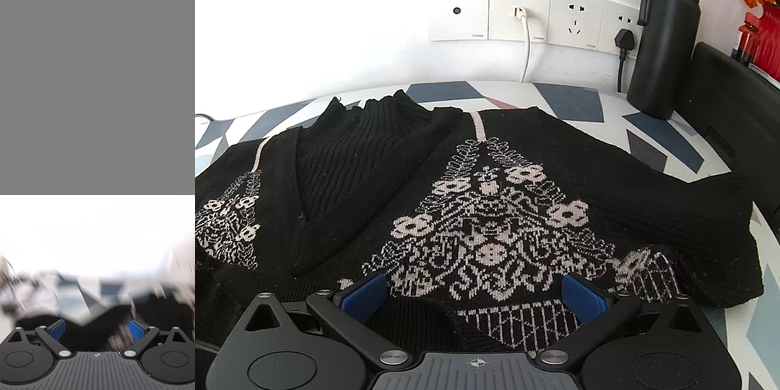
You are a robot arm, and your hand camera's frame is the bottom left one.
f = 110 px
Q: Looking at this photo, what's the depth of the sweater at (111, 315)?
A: Approximately 0.324 meters.
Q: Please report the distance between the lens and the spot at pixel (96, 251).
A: 0.421 meters, roughly.
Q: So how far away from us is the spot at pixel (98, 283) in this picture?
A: Roughly 0.469 meters from the viewpoint.
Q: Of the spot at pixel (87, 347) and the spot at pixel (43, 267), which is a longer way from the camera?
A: That would be the spot at pixel (43, 267).
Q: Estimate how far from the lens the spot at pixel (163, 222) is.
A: 0.310 meters, roughly.
